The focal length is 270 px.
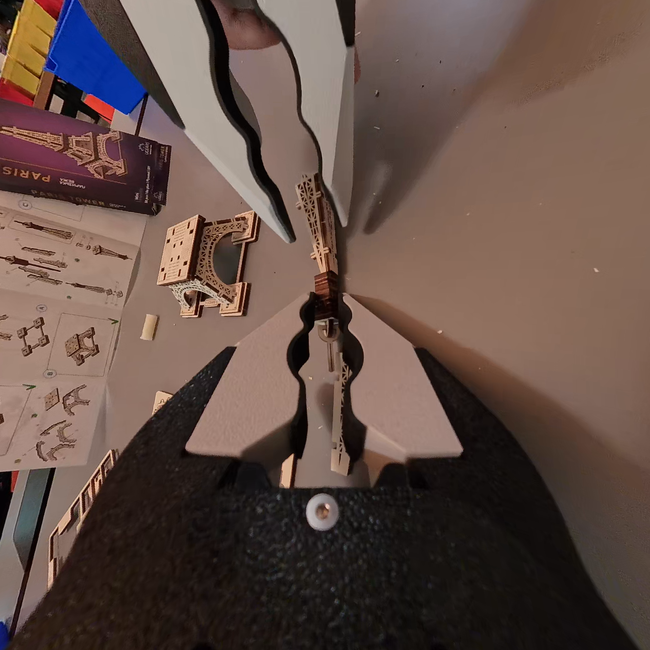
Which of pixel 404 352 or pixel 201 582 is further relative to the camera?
pixel 404 352

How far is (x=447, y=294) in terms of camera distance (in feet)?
0.406

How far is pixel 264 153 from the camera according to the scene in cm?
22.6

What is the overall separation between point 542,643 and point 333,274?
0.455ft

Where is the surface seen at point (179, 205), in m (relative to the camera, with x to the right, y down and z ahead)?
(-0.158, -0.130, 0.296)

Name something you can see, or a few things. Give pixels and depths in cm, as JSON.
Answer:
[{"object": "instruction leaflet", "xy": [63, 316], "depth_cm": 29.7}, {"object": "box", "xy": [77, 169], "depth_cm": 29.2}]

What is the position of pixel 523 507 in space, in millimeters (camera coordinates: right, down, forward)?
(39, 36, 54)

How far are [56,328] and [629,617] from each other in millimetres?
440

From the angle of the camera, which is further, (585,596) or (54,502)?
(54,502)

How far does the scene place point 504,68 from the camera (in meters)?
0.127

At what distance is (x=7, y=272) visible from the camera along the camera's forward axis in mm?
273

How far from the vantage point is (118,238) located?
325 millimetres

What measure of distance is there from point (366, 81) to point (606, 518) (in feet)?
0.796

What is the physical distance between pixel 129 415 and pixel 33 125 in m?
0.316

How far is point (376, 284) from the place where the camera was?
0.475 ft

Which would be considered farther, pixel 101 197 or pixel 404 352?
pixel 101 197

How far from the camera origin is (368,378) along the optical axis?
84 millimetres

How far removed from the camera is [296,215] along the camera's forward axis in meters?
0.190
